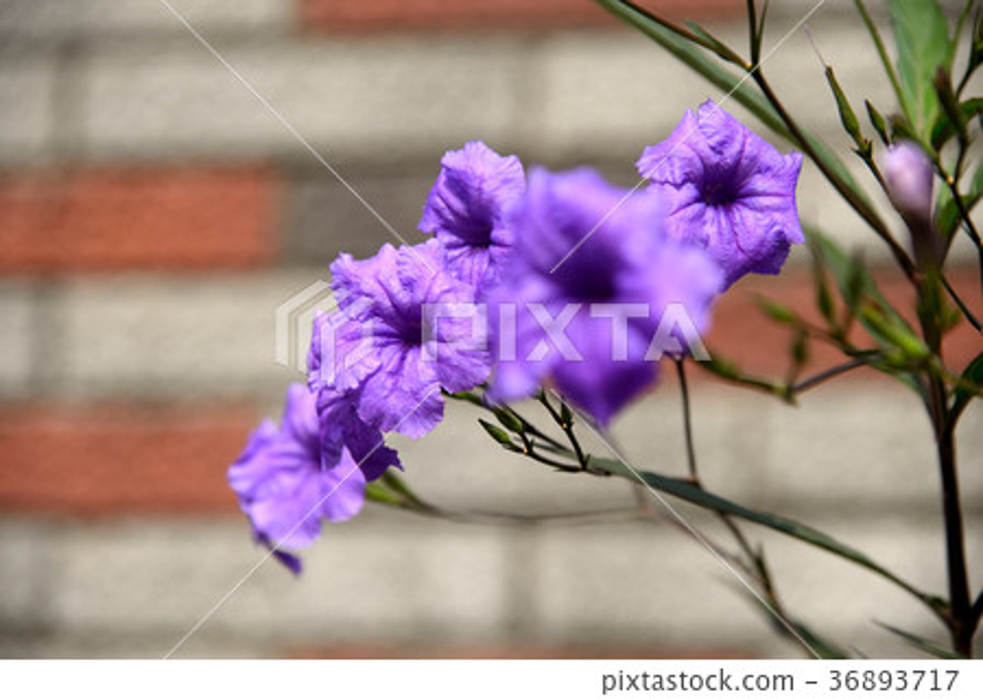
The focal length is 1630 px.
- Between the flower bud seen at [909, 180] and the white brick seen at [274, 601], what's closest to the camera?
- The nearer one is the flower bud.
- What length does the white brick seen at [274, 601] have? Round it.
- About 22 centimetres, I think.
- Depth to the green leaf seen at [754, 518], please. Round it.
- The green leaf seen at [754, 518] sits about 37 centimetres away.
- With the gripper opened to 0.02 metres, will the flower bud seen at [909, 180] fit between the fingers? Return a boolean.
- True
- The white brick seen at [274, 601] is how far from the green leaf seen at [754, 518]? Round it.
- Straight line: 48 centimetres.
